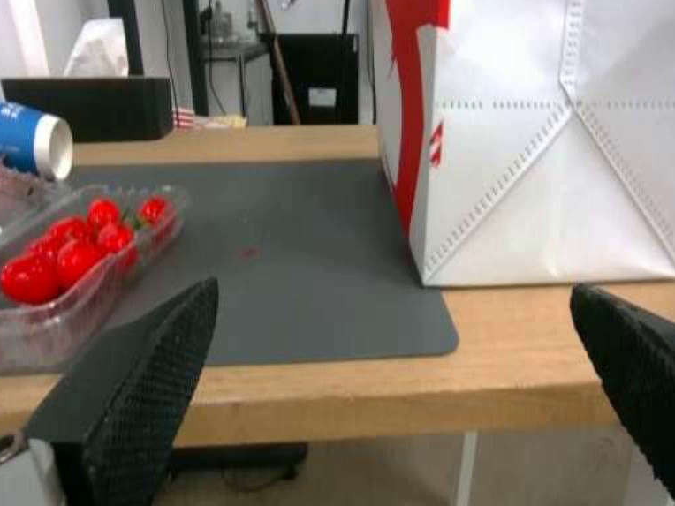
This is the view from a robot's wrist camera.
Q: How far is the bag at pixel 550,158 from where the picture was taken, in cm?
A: 27.1
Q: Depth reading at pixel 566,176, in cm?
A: 27.4
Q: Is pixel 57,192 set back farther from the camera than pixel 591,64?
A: Yes.
